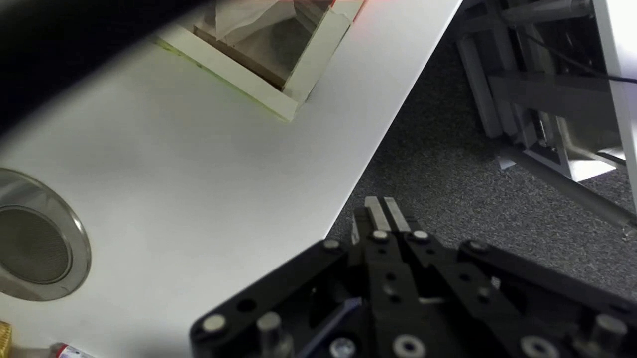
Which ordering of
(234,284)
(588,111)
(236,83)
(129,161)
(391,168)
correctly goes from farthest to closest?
(391,168)
(588,111)
(234,284)
(129,161)
(236,83)

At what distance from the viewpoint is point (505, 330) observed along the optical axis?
0.257 feet

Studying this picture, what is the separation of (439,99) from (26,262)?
4.139ft

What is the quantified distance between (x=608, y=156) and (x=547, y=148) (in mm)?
229

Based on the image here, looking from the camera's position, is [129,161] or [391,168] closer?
[129,161]

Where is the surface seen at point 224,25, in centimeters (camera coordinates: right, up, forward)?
(-7.7, 12.8, 29.8)

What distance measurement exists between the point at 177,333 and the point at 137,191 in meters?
0.23

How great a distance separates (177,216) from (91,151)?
0.13 meters

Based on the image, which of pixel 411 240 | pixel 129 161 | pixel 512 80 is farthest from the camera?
pixel 512 80

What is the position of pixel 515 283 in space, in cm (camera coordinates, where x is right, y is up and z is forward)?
(6.0, -3.1, 11.1)

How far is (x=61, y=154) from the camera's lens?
0.47 metres

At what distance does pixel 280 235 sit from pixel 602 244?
5.365 feet

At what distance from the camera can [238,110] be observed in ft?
1.40

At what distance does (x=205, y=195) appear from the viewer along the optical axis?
1.540 feet

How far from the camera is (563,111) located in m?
0.83

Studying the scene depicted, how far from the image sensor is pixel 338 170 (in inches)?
17.27

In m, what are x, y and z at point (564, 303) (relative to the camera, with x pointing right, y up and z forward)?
(0.069, -0.034, 0.102)

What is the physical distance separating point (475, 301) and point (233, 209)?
41.0cm

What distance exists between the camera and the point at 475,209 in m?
1.49

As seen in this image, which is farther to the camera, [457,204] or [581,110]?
[457,204]

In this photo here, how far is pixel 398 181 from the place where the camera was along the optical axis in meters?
1.46

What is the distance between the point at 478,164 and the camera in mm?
1421
